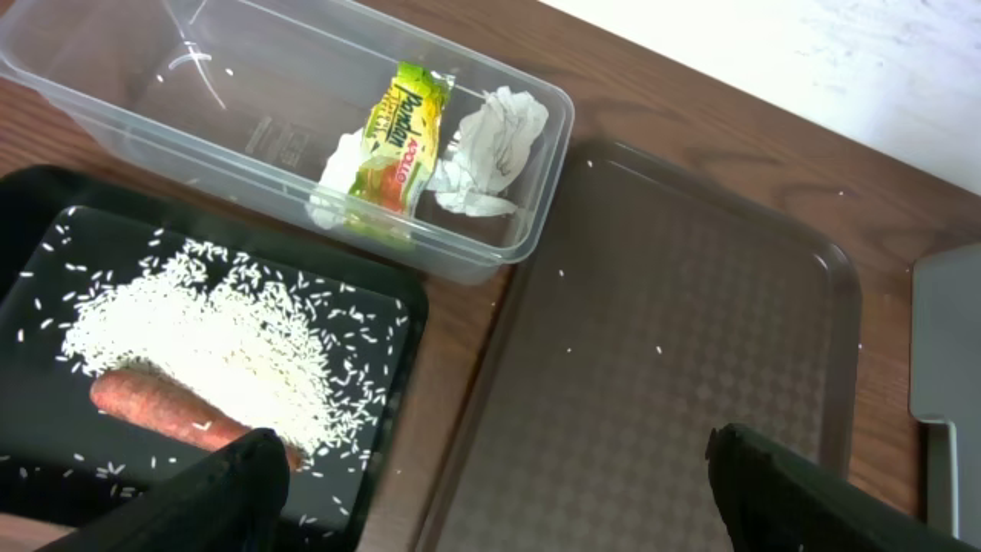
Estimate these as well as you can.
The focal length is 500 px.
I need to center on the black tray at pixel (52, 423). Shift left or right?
left
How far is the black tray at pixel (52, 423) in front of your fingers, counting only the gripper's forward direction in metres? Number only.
0.160
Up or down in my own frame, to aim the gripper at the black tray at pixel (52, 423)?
down
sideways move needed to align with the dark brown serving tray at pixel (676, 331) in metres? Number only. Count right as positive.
0.149
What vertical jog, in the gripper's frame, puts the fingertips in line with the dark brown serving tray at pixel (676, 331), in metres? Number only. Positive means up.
-0.147
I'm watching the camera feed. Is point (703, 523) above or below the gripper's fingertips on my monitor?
below
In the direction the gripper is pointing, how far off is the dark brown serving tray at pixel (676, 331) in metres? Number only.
0.275
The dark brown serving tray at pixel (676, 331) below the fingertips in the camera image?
no
